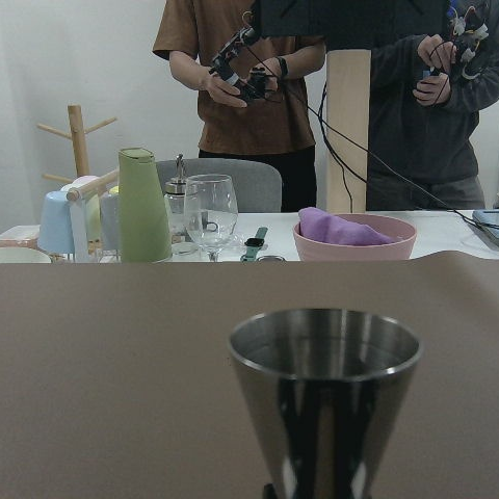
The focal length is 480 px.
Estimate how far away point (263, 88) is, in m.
1.460
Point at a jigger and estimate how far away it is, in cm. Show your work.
Location: (325, 406)
Opposite edges: (245, 403), (401, 403)
Size in pixels = 401 - 245 = 156 px
True size ≈ 6.3 cm
Depth = focal length · true size / size in pixels = 480 · 6.3 / 156 = 19.4 cm
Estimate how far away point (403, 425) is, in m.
0.308
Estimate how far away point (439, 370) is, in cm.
36.7
